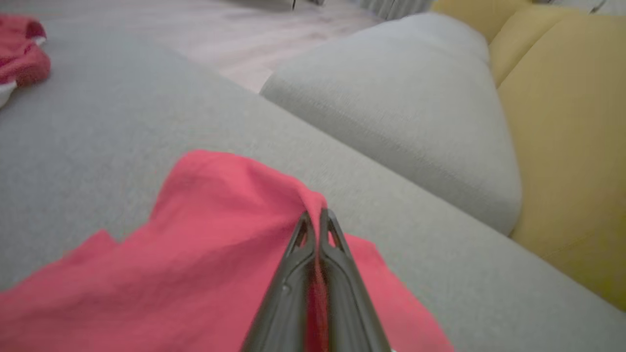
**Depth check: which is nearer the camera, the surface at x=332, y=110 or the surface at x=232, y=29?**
the surface at x=332, y=110

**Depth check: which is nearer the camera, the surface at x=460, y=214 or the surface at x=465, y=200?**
the surface at x=460, y=214

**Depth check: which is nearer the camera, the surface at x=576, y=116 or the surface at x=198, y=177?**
the surface at x=198, y=177

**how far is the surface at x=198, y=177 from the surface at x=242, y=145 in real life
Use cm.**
11.1 centimeters

